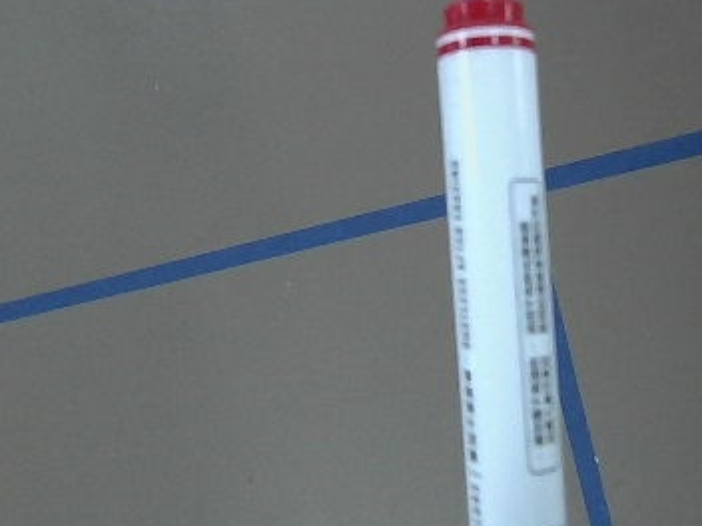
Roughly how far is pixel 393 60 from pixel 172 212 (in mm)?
141

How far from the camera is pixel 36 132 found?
509 millimetres

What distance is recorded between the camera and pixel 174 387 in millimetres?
502

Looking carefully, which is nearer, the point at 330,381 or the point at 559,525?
the point at 559,525

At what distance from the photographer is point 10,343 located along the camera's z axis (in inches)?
21.18

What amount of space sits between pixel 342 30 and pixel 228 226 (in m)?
0.114

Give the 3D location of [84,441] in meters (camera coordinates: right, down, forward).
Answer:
(-0.144, 0.097, 0.530)

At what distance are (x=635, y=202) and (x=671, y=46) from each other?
6.8cm

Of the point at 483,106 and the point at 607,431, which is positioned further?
the point at 607,431

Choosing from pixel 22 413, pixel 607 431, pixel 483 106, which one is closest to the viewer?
pixel 483 106

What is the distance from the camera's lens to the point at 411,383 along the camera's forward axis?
45.0 centimetres

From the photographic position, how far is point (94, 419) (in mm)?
525

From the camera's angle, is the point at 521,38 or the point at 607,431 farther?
the point at 607,431

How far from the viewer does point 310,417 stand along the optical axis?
1.555 ft

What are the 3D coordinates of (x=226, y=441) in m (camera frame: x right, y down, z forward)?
(-0.064, 0.093, 0.495)

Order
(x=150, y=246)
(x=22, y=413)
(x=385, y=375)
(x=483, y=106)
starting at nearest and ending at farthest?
(x=483, y=106), (x=385, y=375), (x=150, y=246), (x=22, y=413)

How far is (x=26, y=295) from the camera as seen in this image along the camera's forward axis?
52.9 centimetres

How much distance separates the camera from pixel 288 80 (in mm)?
449

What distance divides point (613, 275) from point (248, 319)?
0.185 meters

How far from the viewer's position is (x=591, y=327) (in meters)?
0.411

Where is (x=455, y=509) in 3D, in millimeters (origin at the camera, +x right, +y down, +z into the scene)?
(51, 120, 451)

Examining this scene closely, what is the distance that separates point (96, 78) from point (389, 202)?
169 mm

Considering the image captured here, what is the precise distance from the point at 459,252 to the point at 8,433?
475 millimetres
